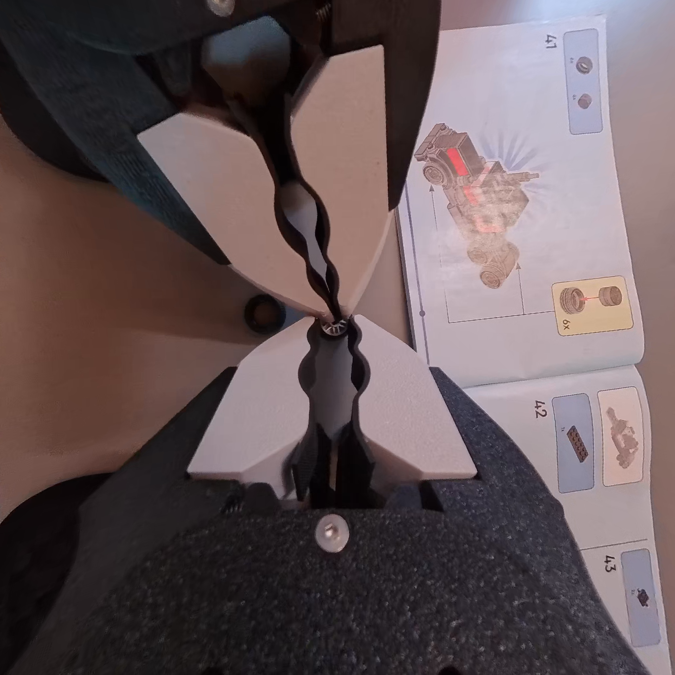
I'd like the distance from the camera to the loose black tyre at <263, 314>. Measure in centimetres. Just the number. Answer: 15.4
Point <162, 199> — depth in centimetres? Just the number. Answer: 8.0
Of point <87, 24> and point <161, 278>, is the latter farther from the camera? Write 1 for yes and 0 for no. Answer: 1
